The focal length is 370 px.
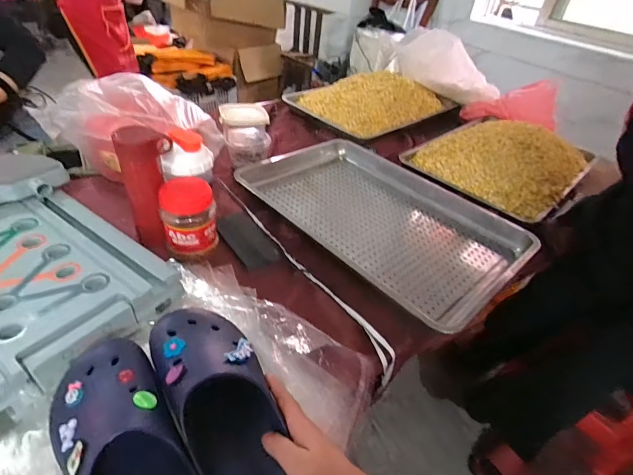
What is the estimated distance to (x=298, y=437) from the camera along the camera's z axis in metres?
0.385

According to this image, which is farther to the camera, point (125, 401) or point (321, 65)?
point (321, 65)

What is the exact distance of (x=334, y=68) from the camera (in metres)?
2.687

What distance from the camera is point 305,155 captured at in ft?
3.523

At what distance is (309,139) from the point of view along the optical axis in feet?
3.929

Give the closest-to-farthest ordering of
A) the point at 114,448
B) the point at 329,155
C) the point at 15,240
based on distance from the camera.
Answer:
the point at 114,448 < the point at 15,240 < the point at 329,155

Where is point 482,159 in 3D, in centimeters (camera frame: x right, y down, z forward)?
(45.5, -21.4, 100.8)

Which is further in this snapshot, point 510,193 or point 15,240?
point 510,193

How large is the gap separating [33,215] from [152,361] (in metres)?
0.412

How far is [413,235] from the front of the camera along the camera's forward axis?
2.778 feet

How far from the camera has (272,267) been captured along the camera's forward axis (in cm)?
70.4

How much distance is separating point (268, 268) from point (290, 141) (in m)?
0.606

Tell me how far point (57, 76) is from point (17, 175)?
1.377 m

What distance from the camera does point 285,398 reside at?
423mm

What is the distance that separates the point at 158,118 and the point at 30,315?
0.506 meters

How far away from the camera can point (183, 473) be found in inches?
14.08

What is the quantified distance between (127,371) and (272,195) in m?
0.571

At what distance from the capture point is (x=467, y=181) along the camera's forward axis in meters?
0.974

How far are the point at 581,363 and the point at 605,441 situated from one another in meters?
0.227

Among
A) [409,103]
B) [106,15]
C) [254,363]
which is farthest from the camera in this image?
[106,15]

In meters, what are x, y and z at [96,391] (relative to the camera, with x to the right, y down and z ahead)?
(-0.235, 0.164, 0.393)

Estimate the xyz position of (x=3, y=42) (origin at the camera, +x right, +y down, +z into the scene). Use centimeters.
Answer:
(-88.1, -54.8, 103.7)
